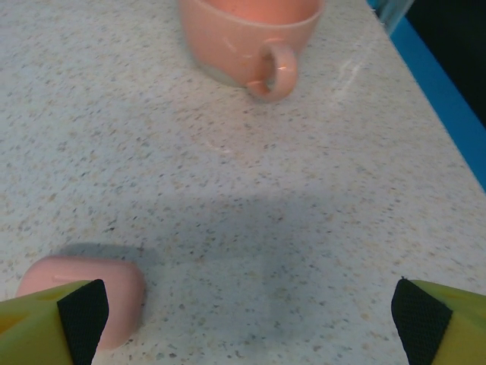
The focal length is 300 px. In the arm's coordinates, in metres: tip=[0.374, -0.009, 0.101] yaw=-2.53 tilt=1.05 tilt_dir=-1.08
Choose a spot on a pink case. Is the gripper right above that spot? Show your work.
Pink case: at (51, 271)
Going straight down, the gripper lands at: (216, 332)
Error right in the image ≈ -0.087 m
Error up in the image ≈ 0.023 m
Image right, in the arm's axes = (cos(yaw), sin(yaw)) = (cos(-2.53), sin(-2.53)) = (-0.819, -0.574)
Image up, in the arm's axes = (-sin(yaw), cos(yaw)) = (0.574, -0.819)
Move = error right × image right + error up × image up = -0.087 × (-0.819, -0.574) + 0.023 × (0.574, -0.819) = (0.084, 0.031) m
New position = tip + move = (0.374, -0.009) + (0.084, 0.031) = (0.458, 0.022) m
Distance to move = √(0.084² + 0.031²) = 0.090 m
Lined up (within 0.02 m)? 0.090 ≥ 0.02, so no
